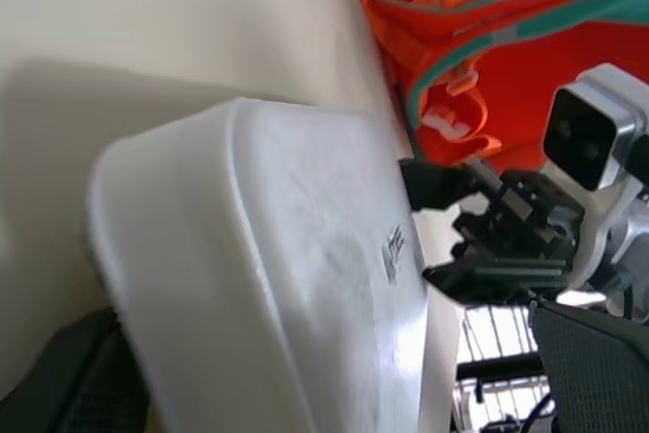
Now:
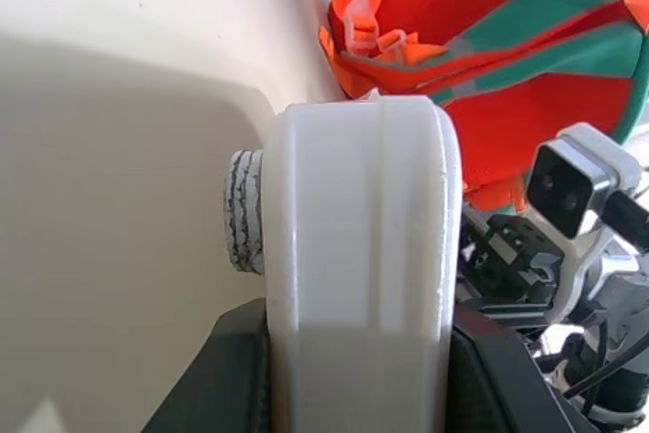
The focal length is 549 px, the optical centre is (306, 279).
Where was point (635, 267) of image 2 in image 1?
out of view
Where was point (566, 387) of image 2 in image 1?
hidden
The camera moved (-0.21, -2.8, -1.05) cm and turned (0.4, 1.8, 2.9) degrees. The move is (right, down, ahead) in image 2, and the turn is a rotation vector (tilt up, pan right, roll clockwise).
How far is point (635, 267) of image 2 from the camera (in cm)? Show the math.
In image 1: out of view, so can't triangulate
Depth: about 33.1 cm
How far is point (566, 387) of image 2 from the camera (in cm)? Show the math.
In image 1: hidden, so can't triangulate
Depth: about 39.8 cm
